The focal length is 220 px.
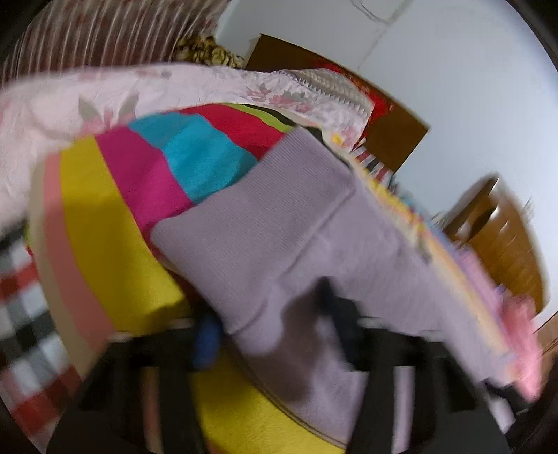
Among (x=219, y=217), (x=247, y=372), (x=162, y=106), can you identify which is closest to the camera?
(x=247, y=372)

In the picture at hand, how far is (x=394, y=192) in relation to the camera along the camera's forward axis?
1.184 meters

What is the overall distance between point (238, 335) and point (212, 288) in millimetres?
24

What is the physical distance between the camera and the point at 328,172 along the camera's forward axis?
0.142 metres

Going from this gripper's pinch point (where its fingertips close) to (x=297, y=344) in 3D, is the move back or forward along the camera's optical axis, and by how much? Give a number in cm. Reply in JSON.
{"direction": "back", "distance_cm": 3.8}

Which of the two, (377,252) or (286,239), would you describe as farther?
(377,252)

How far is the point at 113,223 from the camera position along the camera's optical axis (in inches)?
3.80

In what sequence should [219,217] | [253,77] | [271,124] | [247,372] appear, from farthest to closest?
[253,77]
[271,124]
[219,217]
[247,372]

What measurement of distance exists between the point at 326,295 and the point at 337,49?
1.744 metres

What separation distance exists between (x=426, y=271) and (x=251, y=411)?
0.570 feet

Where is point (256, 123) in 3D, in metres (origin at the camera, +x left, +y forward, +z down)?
(0.022, 0.216, -0.115)

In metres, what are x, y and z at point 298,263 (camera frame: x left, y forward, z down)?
(-0.011, 0.114, 0.018)

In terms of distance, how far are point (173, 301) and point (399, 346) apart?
10.0 centimetres

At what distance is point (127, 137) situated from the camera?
15.3cm

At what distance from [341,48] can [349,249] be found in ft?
5.575

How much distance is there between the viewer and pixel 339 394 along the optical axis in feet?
0.269

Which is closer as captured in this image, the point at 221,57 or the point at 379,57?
the point at 379,57

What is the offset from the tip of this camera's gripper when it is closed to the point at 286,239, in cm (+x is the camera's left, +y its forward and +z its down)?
(-0.5, -1.4, -2.9)

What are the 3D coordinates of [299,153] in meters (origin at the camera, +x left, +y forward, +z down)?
(-0.015, 0.139, -0.050)

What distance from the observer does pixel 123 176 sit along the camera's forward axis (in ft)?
0.384

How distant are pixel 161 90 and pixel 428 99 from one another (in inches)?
61.62

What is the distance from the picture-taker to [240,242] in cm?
10.7

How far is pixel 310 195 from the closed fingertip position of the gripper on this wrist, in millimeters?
60

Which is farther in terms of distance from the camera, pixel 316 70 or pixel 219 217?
pixel 316 70

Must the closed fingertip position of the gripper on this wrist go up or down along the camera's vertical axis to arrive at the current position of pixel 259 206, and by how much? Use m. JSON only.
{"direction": "up", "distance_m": 0.047}

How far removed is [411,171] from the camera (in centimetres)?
131.7

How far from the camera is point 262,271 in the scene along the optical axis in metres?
0.102
